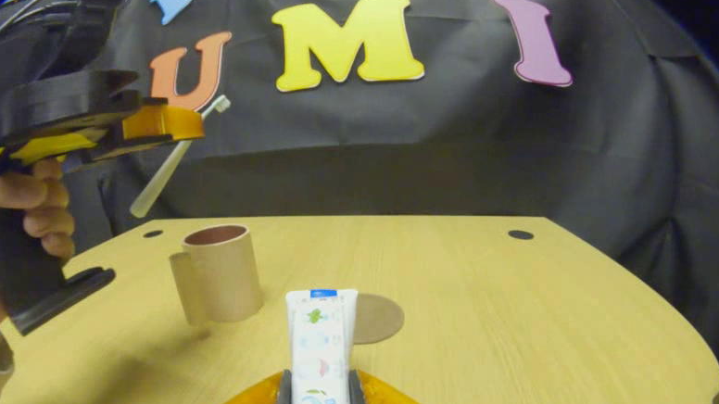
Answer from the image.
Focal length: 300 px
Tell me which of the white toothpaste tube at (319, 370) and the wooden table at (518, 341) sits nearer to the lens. the white toothpaste tube
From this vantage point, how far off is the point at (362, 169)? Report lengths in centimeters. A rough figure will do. approximately 68 cm
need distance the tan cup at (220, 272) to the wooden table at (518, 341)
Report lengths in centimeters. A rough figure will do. approximately 31 cm
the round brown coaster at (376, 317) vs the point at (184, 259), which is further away the round brown coaster at (376, 317)
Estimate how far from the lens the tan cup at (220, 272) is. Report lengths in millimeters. approximately 269 mm
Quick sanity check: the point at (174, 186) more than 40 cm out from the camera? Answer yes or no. yes
